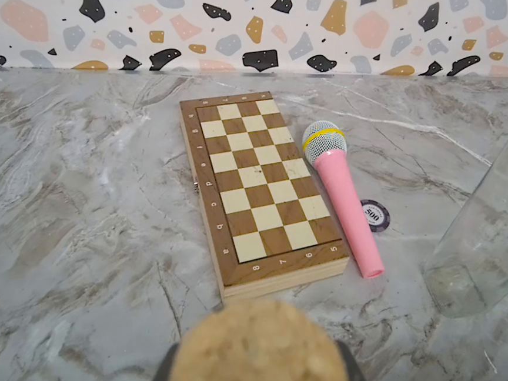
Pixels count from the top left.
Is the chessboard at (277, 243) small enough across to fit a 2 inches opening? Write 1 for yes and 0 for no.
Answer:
0
